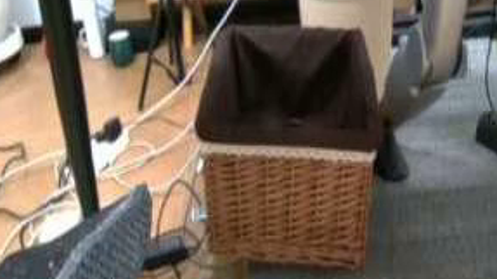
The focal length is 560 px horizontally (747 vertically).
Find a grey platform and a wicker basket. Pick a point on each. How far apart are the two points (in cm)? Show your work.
Grey platform: pixel (485, 250), depth ≈ 106.4 cm
Wicker basket: pixel (286, 203), depth ≈ 99.1 cm
Gap in the image plane ≈ 37.8 cm
Depth gap = 106.4 − 99.1 = 7.3 cm
Straight-line distance = √(gap in the image plane² + depth gap²) = √(37.8² + 7.3²) = 38.5 cm
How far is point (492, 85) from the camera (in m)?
1.593
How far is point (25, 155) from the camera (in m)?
1.710
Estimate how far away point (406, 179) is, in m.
1.256
